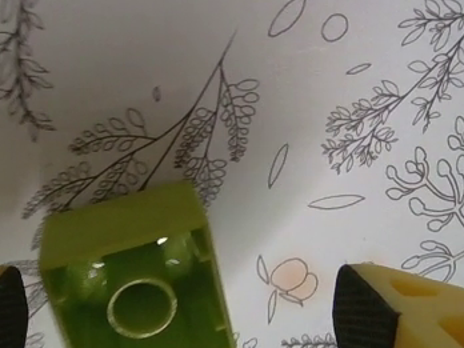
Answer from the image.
How distant is the light green lego at (x=136, y=306) from the gripper fingertips in cm? Leave out the unit. -> 1.4
